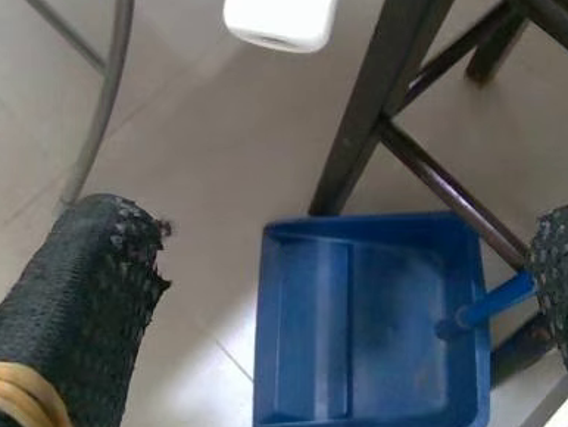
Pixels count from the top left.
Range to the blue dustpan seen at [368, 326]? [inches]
roughly 30.5 inches

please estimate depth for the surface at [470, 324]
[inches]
roughly 23.6 inches

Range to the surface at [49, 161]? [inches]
roughly 34.5 inches

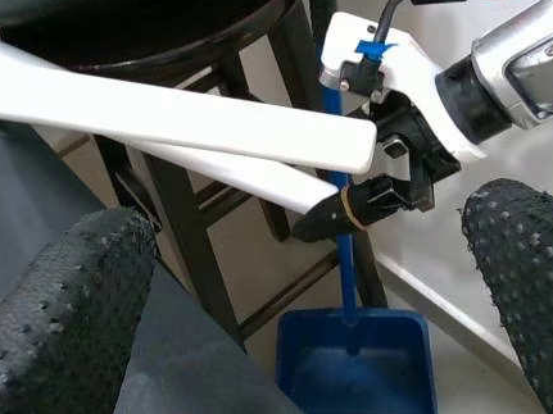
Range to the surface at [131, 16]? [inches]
roughly 15.3 inches

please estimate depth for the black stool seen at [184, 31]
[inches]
roughly 15.1 inches

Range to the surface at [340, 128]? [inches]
roughly 9.9 inches

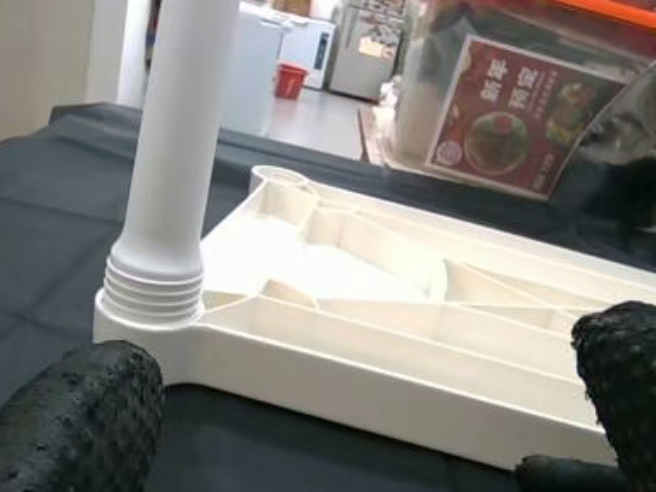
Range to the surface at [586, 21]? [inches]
roughly 38.2 inches

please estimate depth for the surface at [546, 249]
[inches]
roughly 25.5 inches

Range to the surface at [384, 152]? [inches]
roughly 42.6 inches

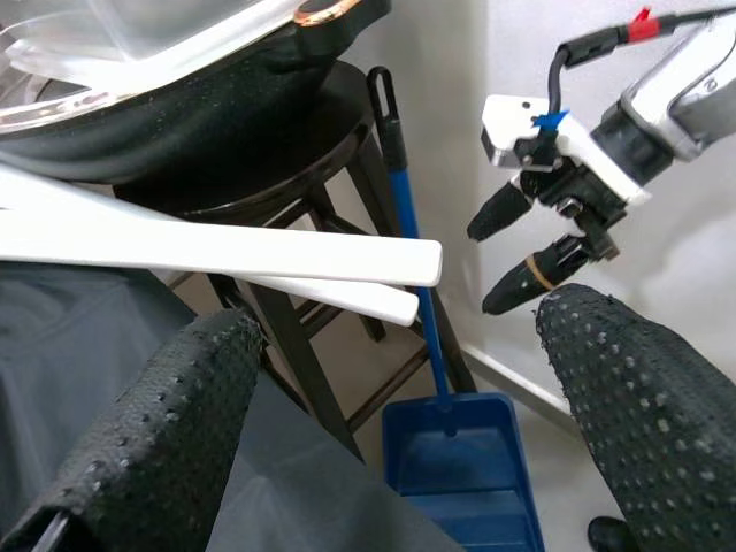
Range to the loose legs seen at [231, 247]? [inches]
roughly 12.2 inches

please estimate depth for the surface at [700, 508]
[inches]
roughly 2.4 inches

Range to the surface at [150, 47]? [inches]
roughly 11.1 inches

